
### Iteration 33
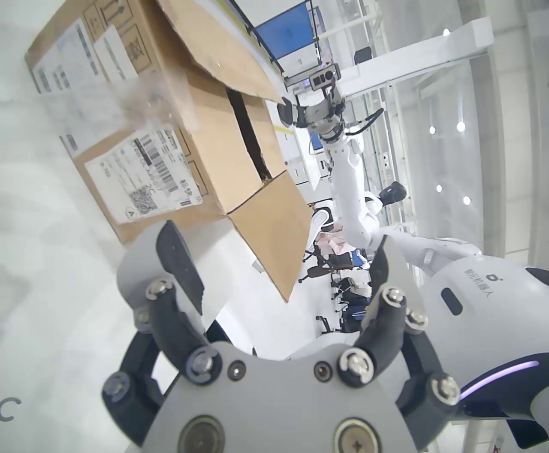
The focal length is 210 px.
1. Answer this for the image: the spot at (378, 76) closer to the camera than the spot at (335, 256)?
nope
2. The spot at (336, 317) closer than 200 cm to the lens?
nope
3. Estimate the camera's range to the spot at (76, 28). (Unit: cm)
16 cm

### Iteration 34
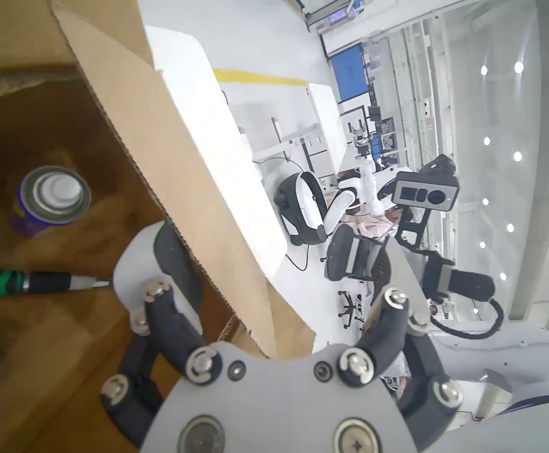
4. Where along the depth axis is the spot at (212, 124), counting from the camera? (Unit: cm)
45 cm

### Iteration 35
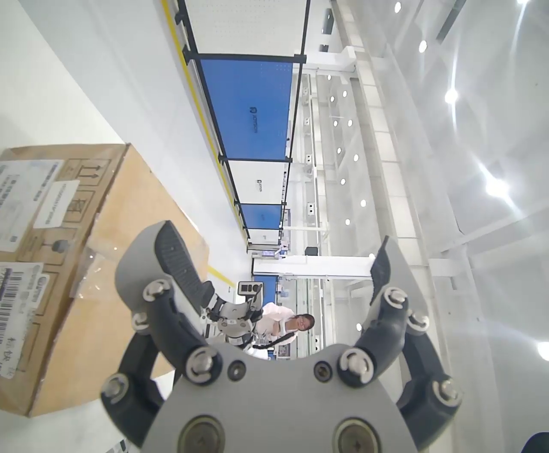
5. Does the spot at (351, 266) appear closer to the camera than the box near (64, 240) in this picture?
nope
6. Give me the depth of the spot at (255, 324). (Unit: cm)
43 cm
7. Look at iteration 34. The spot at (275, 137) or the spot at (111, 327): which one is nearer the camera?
the spot at (111, 327)
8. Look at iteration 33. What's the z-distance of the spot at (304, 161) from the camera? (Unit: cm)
170 cm
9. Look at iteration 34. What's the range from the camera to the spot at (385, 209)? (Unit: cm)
153 cm
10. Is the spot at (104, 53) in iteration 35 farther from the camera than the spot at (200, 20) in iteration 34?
nope
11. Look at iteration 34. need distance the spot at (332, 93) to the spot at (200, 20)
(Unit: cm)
117 cm
